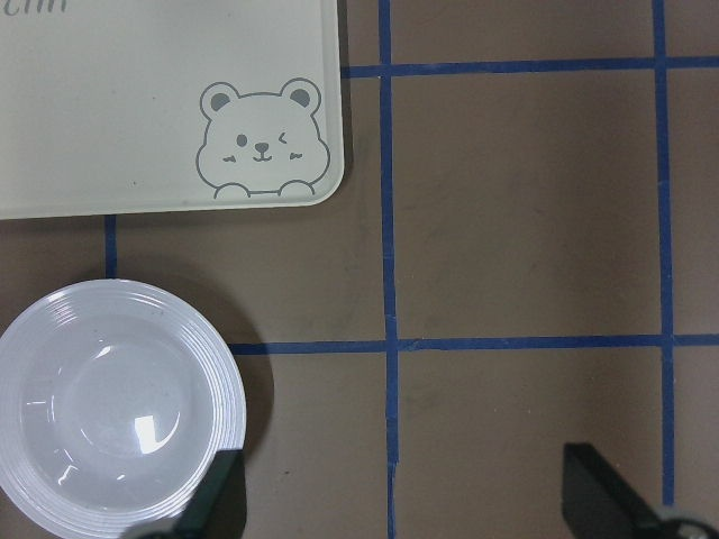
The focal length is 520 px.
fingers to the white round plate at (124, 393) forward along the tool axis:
29 cm
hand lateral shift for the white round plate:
left 22 cm
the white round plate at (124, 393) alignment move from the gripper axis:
left 22 cm and down 8 cm
